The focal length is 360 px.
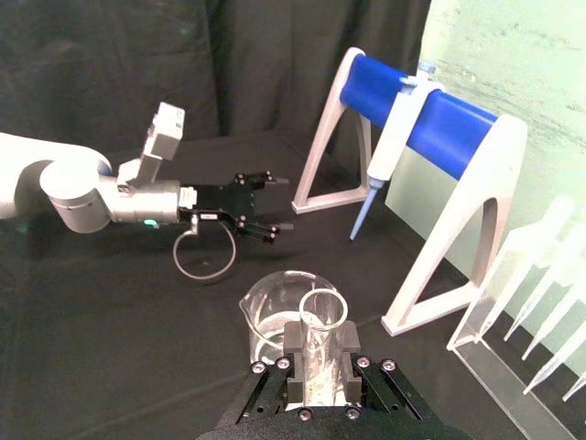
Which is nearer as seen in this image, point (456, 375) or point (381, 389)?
point (381, 389)

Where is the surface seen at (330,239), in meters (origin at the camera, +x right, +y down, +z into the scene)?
(0.063, 0.032, 0.606)

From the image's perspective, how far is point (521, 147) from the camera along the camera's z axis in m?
0.338

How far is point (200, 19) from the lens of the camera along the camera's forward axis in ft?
2.325

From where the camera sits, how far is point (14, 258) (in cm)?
52.3

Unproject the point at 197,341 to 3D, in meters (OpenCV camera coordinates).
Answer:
(-0.116, 0.147, 0.438)

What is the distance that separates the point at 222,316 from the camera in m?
0.468

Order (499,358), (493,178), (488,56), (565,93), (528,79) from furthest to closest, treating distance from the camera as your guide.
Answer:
(488,56) > (528,79) > (565,93) > (499,358) > (493,178)

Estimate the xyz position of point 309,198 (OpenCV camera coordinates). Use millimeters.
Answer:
(33, -42, 675)

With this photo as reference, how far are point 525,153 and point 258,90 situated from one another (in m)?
0.589

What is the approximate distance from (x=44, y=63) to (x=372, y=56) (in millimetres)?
683

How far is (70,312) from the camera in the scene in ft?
1.502

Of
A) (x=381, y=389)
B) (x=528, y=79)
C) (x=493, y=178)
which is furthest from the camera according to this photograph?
(x=528, y=79)

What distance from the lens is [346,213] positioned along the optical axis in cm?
66.6

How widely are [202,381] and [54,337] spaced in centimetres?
19.2

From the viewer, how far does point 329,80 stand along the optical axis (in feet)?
2.904

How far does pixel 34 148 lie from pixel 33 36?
349 mm

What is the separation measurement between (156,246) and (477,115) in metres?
0.471

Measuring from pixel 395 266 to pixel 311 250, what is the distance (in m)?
0.133

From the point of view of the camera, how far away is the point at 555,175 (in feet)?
2.176

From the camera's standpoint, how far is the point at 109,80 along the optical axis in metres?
0.723

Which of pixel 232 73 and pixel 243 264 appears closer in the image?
pixel 243 264

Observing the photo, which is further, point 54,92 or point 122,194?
point 54,92
